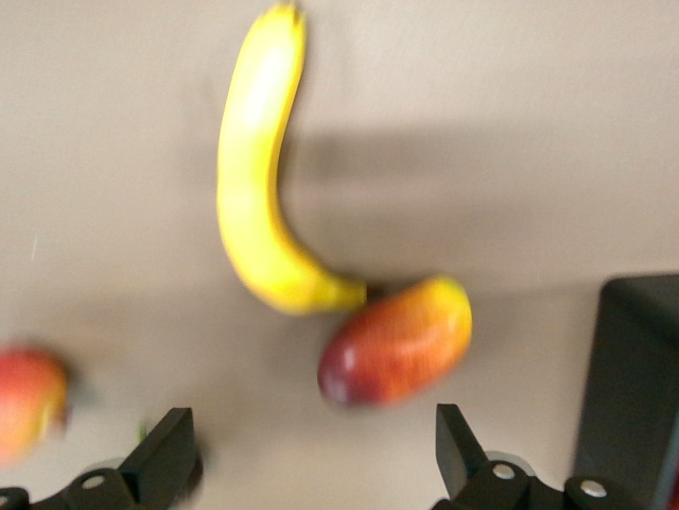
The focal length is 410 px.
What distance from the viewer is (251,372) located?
0.33 m

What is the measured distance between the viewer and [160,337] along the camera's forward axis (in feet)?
1.06

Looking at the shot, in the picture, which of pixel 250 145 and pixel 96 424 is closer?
pixel 250 145

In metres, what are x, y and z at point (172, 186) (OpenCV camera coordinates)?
(-0.116, -0.050, 0.278)

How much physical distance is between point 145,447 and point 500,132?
0.25 m

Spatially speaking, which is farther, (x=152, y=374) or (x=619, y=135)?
(x=152, y=374)

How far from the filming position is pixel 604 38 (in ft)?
0.78

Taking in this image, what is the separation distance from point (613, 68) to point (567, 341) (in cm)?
19.1

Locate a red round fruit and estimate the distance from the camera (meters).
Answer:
(27, 398), 0.292 meters

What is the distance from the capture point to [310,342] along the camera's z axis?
0.32 m

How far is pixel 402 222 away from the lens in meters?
0.28

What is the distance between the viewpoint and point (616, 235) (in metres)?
0.28

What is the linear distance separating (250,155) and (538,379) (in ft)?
0.91

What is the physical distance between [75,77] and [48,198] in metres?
0.09

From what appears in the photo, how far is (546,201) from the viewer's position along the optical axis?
10.79 inches

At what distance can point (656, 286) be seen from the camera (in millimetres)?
276

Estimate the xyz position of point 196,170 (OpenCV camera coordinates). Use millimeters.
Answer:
(-98, -59, 274)

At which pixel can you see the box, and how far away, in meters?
[637,383], 0.262 meters

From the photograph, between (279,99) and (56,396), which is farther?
(56,396)
